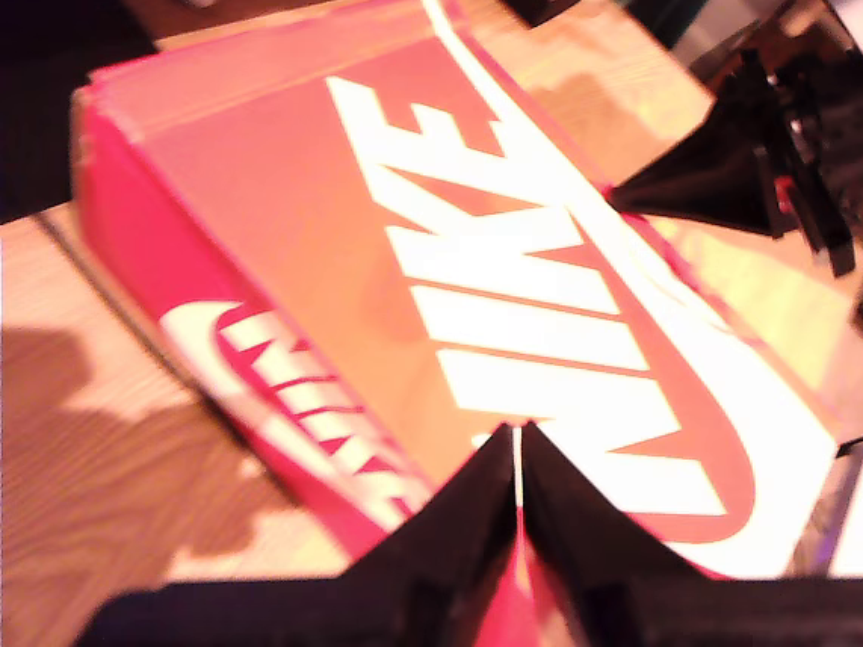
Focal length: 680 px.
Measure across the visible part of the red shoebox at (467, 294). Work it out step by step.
Real size ≈ 22.1 cm
Opposite edges: (274, 469), (591, 184)
Size in pixels = sqrt((591 - 274)^2 + (469 - 184)^2) = 426 px
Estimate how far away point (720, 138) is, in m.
0.35
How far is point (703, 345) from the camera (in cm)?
36.2
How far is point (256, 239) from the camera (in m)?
0.27
